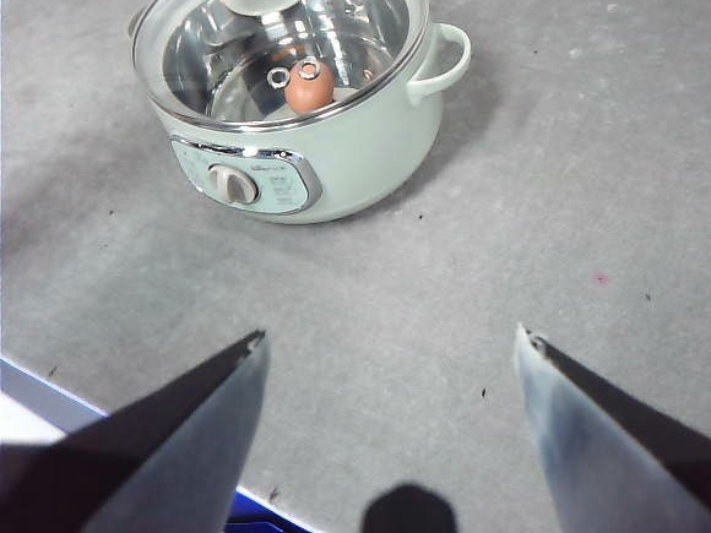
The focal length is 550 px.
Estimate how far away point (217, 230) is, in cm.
50.5
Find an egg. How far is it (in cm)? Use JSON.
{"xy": [310, 87], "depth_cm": 45.8}
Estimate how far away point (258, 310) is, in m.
0.457
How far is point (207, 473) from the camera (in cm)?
9.6
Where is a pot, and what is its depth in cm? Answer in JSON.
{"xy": [356, 166], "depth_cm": 42.8}
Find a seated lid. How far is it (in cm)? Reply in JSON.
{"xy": [280, 37], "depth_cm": 51.2}
